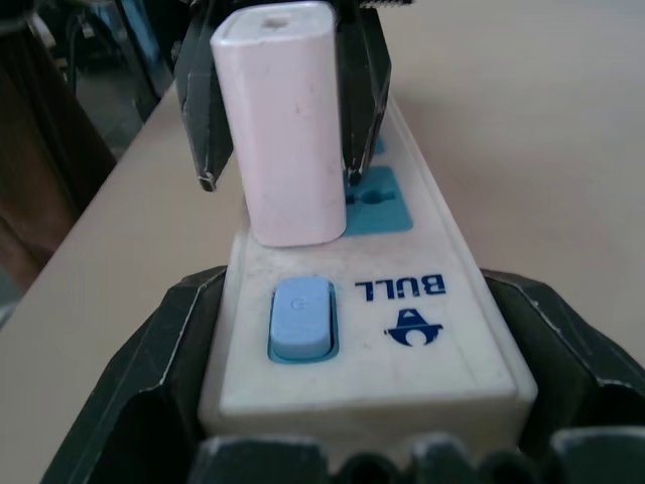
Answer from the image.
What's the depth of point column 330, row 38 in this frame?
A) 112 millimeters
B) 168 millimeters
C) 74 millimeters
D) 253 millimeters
C) 74 millimeters

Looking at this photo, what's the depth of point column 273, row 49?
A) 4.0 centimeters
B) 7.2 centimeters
B) 7.2 centimeters

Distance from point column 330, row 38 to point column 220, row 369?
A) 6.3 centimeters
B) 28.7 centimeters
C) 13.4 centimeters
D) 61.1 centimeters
A) 6.3 centimeters

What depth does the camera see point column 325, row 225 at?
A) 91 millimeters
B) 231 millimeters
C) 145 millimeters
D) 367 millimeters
A) 91 millimeters

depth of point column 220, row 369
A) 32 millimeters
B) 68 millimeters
B) 68 millimeters

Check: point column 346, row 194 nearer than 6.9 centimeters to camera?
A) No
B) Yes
A) No

